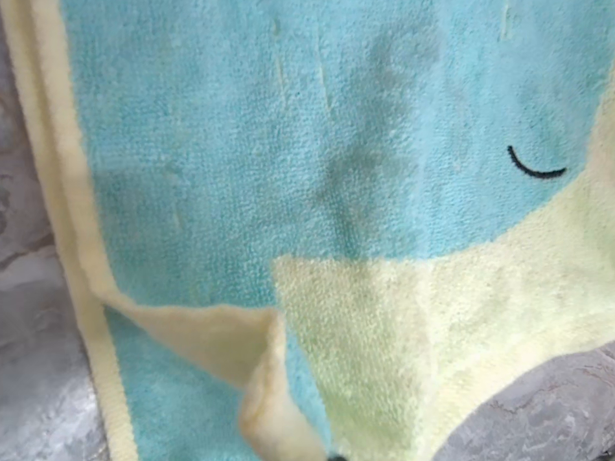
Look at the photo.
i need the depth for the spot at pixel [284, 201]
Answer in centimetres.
The camera is 13.3 centimetres from the spot at pixel [284, 201].
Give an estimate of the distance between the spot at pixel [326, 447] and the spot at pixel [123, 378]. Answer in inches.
Around 2.6 inches, point to point.
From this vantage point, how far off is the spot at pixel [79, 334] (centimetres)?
Around 11.9 centimetres.
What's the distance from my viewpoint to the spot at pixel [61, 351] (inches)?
Somewhere near 4.6 inches.
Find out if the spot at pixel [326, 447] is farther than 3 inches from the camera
yes
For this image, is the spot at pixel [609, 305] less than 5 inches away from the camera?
no
